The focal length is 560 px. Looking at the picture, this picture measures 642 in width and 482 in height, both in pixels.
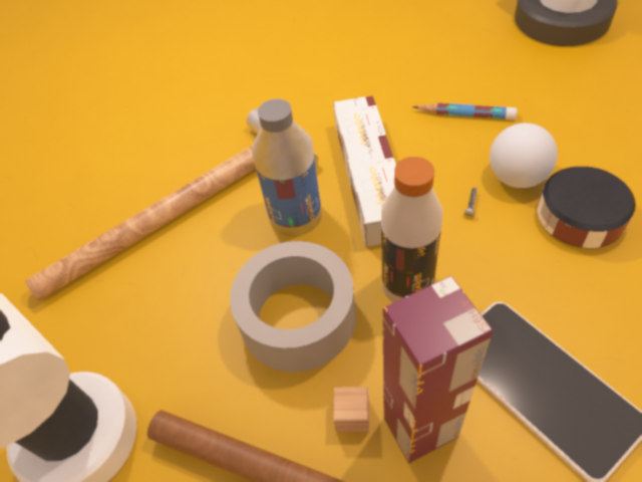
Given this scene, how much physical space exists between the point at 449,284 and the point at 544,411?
196 mm

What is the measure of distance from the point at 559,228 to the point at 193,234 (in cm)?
37.5

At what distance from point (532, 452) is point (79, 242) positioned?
0.493 metres

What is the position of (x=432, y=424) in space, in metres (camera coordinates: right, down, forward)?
(0.078, 0.127, 0.388)

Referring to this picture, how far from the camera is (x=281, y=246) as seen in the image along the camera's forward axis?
52.2cm

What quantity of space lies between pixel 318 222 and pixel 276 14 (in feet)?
1.385

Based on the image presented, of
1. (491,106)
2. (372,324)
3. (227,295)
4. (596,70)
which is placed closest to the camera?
(372,324)

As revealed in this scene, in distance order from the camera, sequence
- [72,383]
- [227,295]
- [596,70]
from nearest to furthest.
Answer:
1. [72,383]
2. [227,295]
3. [596,70]

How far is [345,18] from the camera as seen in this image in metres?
0.829

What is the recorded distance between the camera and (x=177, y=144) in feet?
2.281

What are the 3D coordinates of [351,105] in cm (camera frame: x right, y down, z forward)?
(3.6, -15.7, 64.8)

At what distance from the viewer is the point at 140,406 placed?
49.1 centimetres

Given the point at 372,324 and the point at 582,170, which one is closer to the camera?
the point at 372,324

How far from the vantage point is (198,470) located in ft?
1.485

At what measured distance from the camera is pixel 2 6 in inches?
37.34

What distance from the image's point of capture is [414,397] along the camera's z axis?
1.094 feet

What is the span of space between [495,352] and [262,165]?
0.266 m

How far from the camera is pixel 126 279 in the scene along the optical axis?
22.66 inches

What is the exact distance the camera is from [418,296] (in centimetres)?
32.1

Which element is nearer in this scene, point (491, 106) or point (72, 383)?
point (72, 383)

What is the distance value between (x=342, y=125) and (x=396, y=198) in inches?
8.86

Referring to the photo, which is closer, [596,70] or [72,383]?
[72,383]

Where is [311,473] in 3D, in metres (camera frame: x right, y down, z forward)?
(-0.007, 0.175, 0.421)
